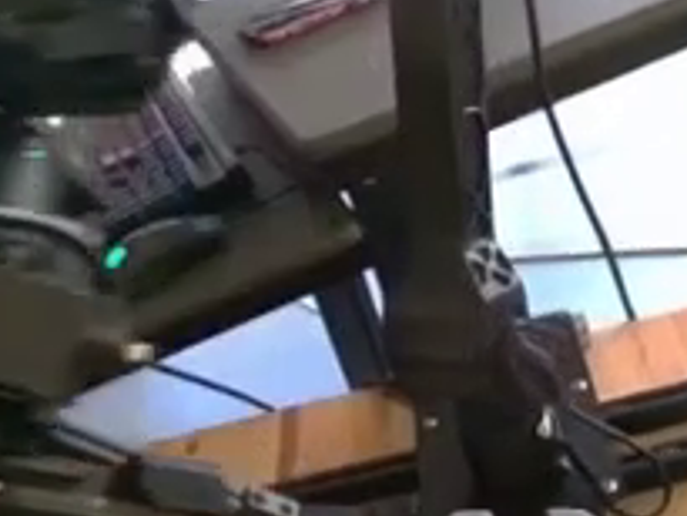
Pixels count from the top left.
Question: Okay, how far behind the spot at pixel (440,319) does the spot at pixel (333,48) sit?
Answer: 563 millimetres

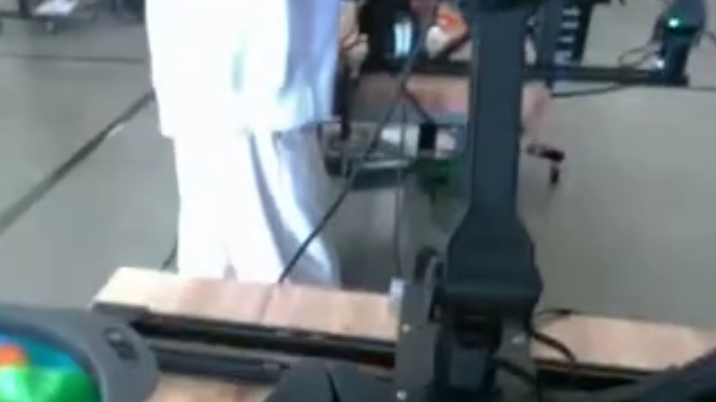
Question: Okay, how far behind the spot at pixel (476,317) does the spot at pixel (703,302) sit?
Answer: 1789 millimetres

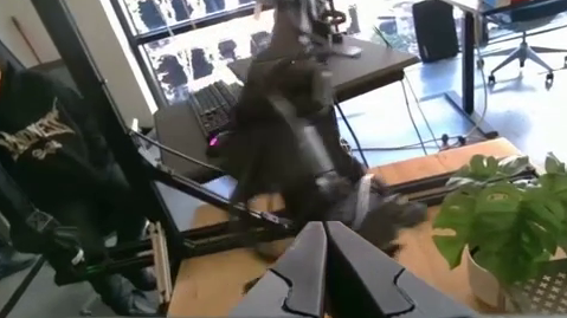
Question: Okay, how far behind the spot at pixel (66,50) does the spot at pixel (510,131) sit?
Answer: 1828 millimetres

